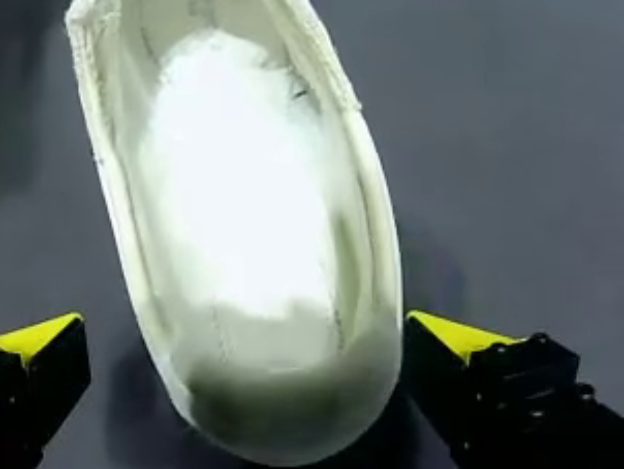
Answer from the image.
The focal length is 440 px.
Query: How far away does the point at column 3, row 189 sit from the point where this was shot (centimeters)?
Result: 19.9 cm
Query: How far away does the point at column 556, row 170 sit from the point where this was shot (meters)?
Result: 0.206 m
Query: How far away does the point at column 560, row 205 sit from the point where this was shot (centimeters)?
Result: 20.2 cm
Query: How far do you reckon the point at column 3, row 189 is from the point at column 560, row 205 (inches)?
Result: 11.8 in
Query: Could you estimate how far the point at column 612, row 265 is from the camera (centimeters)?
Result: 19.4 cm
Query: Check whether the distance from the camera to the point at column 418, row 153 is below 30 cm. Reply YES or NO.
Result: YES
